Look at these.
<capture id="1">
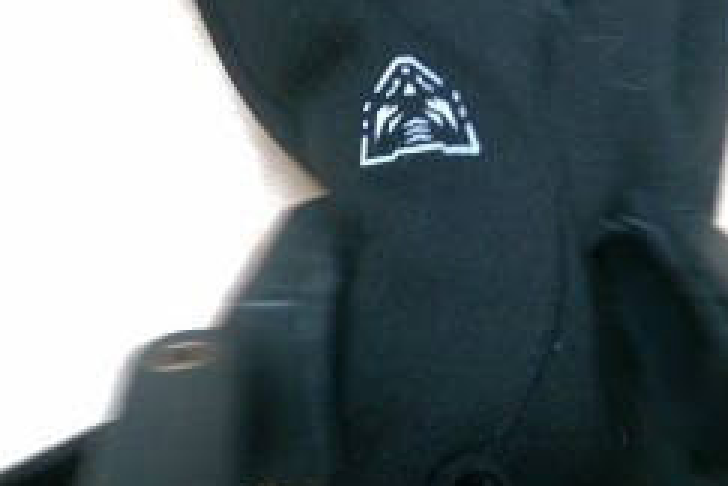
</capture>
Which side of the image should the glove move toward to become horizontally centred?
left
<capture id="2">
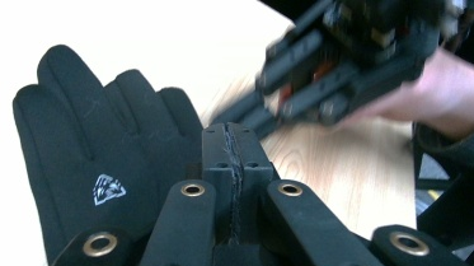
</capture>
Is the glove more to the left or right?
left
